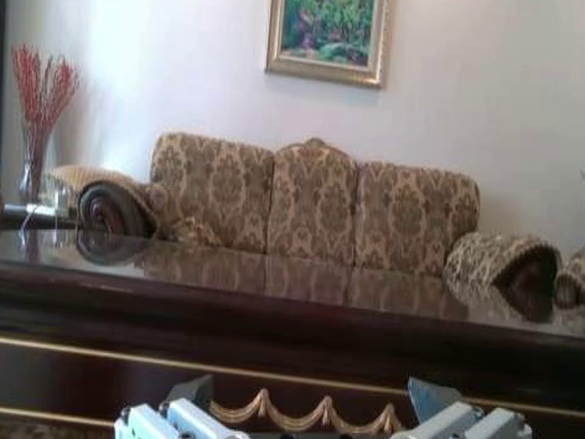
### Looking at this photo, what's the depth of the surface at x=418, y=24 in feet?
about 9.3 ft

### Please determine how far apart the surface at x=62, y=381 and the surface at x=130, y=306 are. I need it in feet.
about 0.6 ft

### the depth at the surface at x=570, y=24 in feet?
about 9.4 ft

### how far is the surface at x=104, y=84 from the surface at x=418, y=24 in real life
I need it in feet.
about 7.2 ft

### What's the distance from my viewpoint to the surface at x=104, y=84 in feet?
about 9.2 ft

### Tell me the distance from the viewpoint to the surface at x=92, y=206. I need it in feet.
about 6.2 ft

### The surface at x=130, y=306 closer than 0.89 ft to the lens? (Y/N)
N

